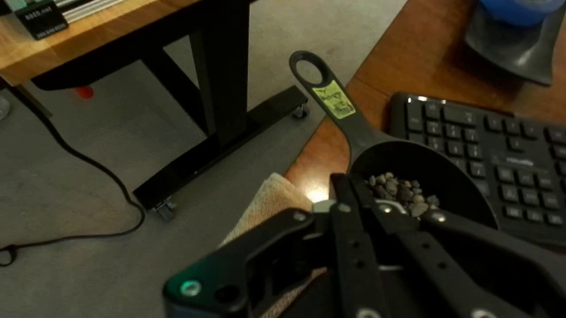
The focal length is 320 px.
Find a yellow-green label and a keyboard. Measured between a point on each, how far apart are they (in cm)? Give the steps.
Yellow-green label: pixel (330, 94), depth ≈ 18.6 cm
Keyboard: pixel (504, 147), depth ≈ 31.1 cm
Offset in the image plane ≈ 18.5 cm
Depth offset = 31.1 - 18.6 = 12.5 cm
Distance = √(offset in the image plane² + depth offset²) = √(18.5² + 12.5²) = 22.3 cm
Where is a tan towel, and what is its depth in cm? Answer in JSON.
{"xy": [277, 197], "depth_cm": 27.7}
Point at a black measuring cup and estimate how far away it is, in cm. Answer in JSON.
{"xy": [384, 153], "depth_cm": 18.4}
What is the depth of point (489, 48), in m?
0.358
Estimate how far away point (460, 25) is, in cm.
39.6
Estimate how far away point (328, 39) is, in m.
1.340
